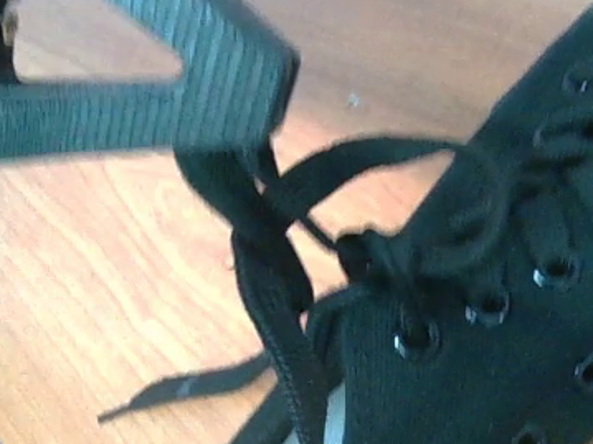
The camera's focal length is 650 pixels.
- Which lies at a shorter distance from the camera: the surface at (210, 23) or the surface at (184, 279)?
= surface at (210, 23)
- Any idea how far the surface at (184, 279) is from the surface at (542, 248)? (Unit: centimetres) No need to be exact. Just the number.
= 16
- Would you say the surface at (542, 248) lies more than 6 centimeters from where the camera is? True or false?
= true
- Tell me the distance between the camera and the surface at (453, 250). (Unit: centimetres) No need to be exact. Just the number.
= 14
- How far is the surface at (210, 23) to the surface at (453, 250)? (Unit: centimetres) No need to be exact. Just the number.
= 7
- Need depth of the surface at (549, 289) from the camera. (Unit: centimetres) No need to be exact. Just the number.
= 13
